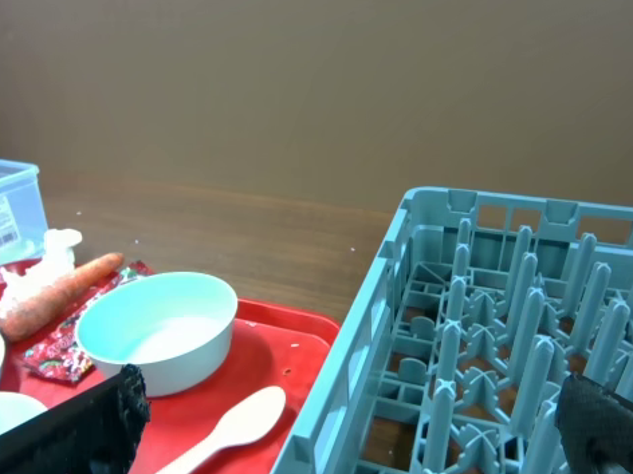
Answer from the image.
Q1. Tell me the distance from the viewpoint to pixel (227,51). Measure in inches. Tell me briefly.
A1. I'd say 25.1 inches.

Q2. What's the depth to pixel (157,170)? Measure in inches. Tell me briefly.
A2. 30.6 inches from the camera.

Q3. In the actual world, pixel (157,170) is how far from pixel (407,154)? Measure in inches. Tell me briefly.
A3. Roughly 17.2 inches in a straight line.

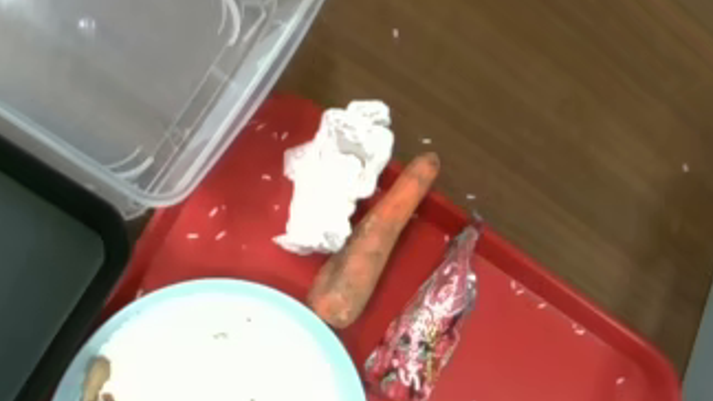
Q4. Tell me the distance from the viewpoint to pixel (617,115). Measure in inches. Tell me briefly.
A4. I'd say 23.0 inches.

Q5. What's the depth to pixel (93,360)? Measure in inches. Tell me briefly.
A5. 15.0 inches from the camera.

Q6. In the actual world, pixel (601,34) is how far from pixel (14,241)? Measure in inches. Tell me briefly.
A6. Roughly 18.4 inches in a straight line.

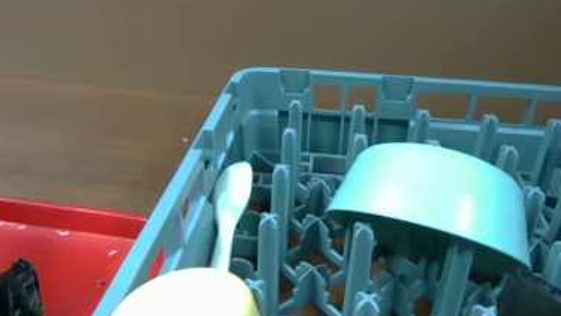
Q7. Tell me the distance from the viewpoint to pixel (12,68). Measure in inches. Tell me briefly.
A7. I'd say 26.9 inches.

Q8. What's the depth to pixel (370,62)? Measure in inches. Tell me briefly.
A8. 23.8 inches from the camera.

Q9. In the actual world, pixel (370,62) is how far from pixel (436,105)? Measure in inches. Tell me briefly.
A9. Roughly 6.5 inches in a straight line.

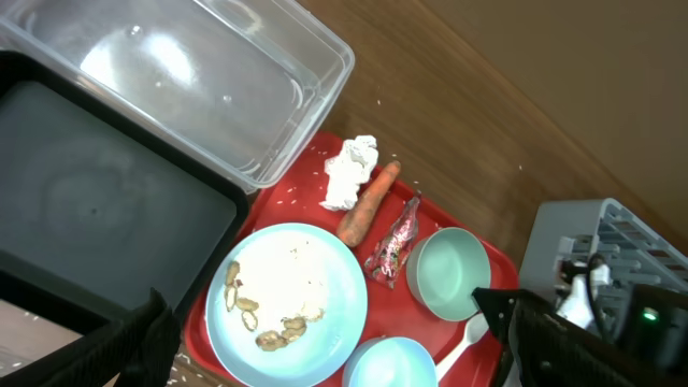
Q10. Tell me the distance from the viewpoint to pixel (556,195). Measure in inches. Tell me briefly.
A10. I'd say 24.2 inches.

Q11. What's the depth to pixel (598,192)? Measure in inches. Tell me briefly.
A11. 26.0 inches from the camera.

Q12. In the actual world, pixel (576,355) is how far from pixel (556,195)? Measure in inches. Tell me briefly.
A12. Roughly 25.2 inches in a straight line.

